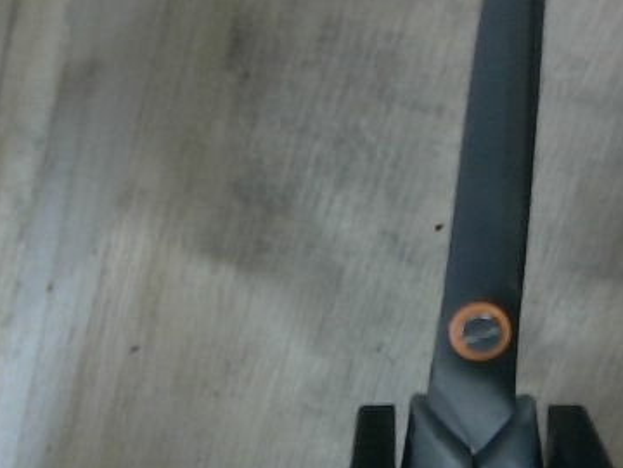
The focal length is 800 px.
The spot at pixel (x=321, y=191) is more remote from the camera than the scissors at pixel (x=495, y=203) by 1.3 inches.
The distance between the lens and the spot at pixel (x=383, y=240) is 6.4 inches.
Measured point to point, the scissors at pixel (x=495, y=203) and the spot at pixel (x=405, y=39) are 1.6 inches apart.
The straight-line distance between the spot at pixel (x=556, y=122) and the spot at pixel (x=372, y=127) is 1.4 inches.
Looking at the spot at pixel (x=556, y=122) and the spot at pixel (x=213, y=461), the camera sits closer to the spot at pixel (x=556, y=122).
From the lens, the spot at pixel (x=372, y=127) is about 6.2 inches away.
